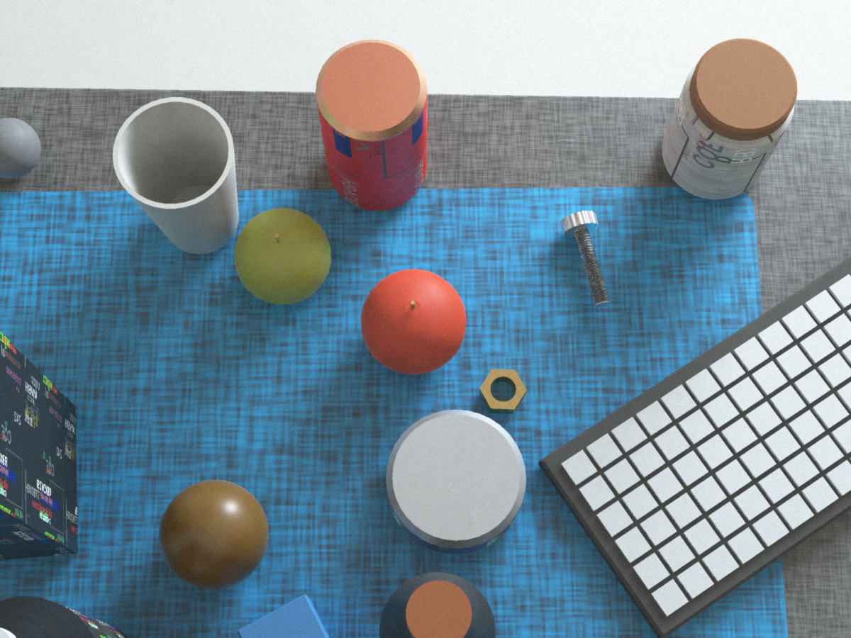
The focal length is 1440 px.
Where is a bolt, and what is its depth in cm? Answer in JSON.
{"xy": [581, 232], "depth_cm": 93.7}
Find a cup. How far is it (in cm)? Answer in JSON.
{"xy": [181, 169], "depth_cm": 93.6}
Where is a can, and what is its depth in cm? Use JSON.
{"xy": [455, 481], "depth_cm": 87.1}
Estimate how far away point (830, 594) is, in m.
0.89
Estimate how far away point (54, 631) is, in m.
0.72
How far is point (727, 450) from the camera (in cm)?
89.5
